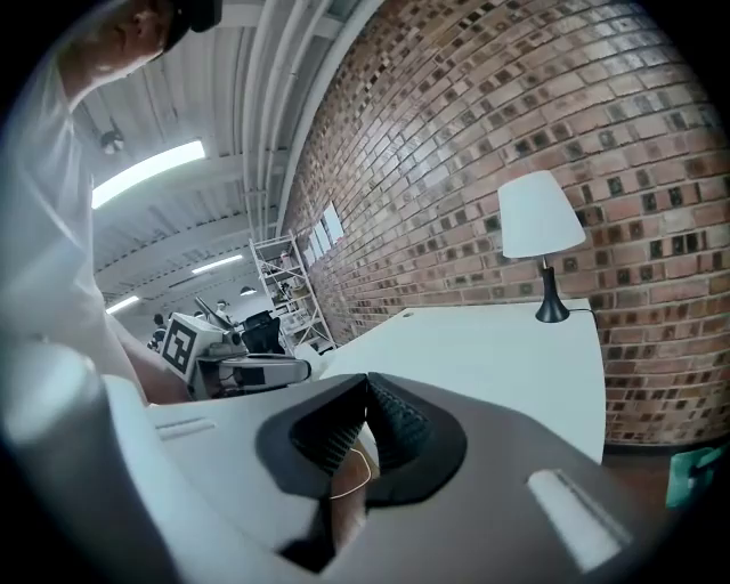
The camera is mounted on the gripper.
**Distance from pixel (376, 272) to pixel (264, 224)?
(a) 2.9 feet (b) 5.5 feet (c) 1.6 feet (d) 10.3 feet**
(d)

**Pixel (264, 224) — depth?
(a) 6.3 feet (b) 15.9 feet (c) 25.2 feet (d) 10.0 feet**
(d)

**How far is pixel (345, 137) to pixel (276, 314)?
(a) 13.4 feet (b) 6.7 feet (c) 26.4 feet**
(b)

**depth from camera for pixel (245, 302)
(a) 12.9 feet (b) 25.0 feet (c) 48.6 feet**
(a)

**camera to pixel (276, 314) distance pls
(a) 6.9 feet (b) 4.4 feet**
(a)

**For pixel (483, 366) and pixel (210, 245), which is farther from the camera?
(a) pixel (483, 366) (b) pixel (210, 245)**
(b)

**How far back from the lens is pixel (376, 272)?
(a) 3.6 feet (b) 1.8 feet**
(a)

